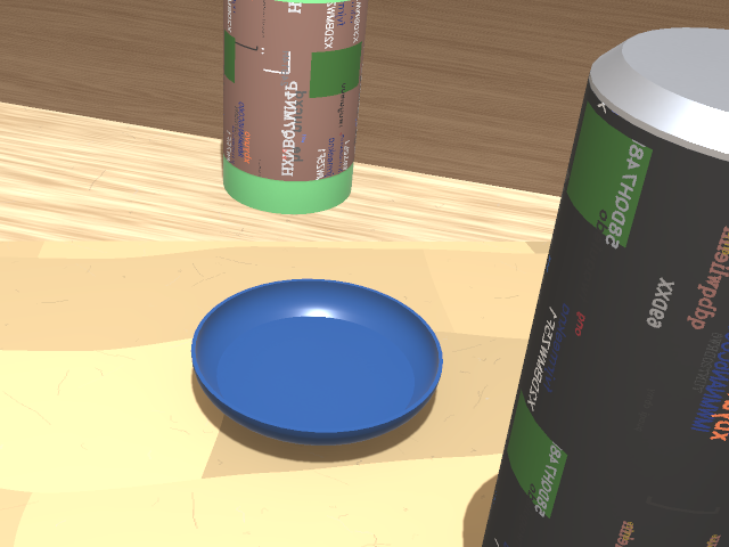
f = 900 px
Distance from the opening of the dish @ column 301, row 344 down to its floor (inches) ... 0.4 inches
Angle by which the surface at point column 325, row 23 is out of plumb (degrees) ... 0 degrees
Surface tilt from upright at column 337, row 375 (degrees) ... 90 degrees
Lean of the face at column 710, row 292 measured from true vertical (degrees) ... 0 degrees
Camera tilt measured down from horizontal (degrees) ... 32 degrees
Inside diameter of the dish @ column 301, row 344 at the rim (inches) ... 2.9 inches
